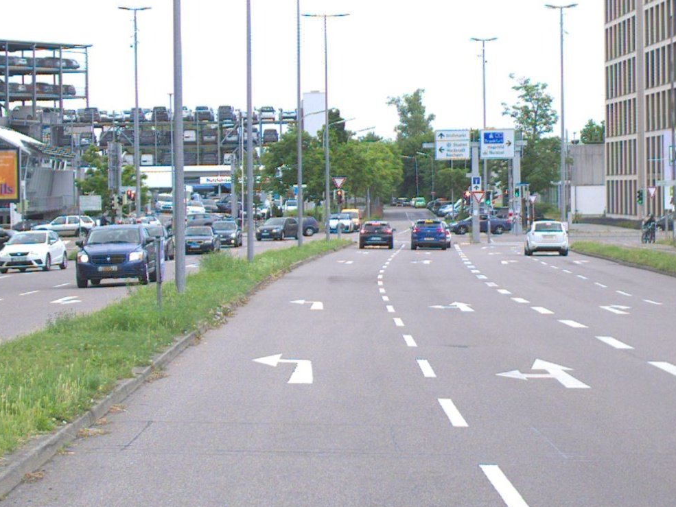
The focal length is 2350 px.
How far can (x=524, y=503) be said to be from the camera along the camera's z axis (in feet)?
43.9

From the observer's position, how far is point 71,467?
49.2ft

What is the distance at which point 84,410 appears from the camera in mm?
17101

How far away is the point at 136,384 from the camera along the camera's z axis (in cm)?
2093

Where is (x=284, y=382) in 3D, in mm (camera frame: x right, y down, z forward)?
(-528, 1267, 23292)

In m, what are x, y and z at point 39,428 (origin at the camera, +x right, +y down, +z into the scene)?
(-1.96, 1.14, 15.43)

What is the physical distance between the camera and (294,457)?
52.0ft

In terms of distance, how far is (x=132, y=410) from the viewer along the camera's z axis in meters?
19.2

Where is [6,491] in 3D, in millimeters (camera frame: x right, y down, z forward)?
(-1813, 1294, 12855)

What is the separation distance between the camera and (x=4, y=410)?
53.9 ft

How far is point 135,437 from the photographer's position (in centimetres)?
1712

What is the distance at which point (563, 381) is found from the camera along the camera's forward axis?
24.2 meters
